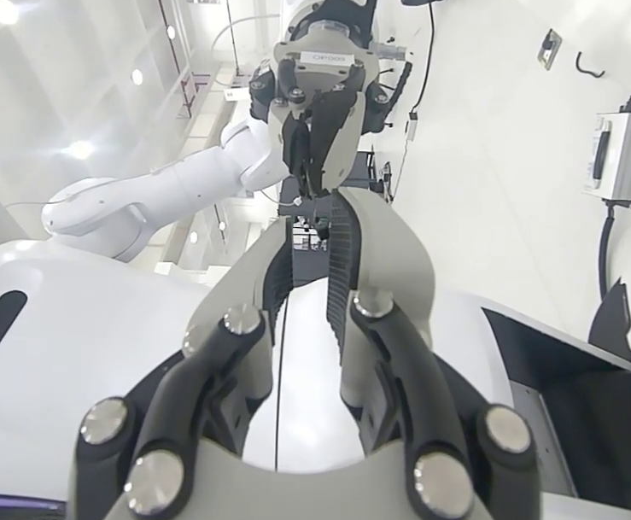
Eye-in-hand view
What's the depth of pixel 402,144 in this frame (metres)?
roughly 3.888 metres
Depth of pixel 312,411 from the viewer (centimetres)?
roughly 33.8 centimetres
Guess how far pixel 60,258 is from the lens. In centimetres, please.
roughly 41.5 centimetres
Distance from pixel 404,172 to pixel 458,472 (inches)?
roughly 161.3 inches
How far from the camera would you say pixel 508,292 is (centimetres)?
roughly 177.3 centimetres
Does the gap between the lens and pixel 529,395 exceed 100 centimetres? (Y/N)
N
